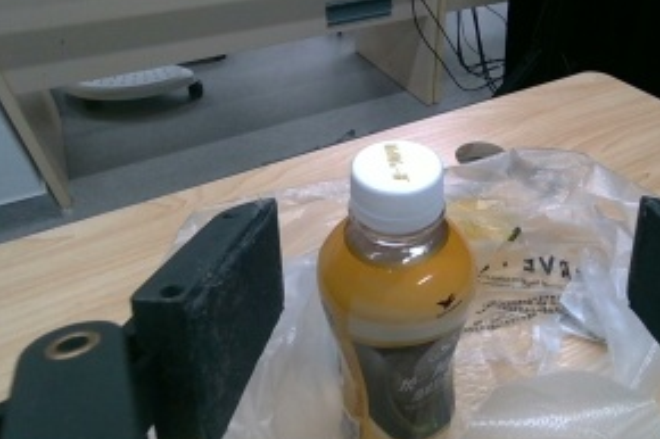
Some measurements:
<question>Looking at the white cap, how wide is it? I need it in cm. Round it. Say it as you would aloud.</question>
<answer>Three centimetres.</answer>
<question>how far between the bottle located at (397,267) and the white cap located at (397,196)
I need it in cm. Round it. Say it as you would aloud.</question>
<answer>Three centimetres.</answer>
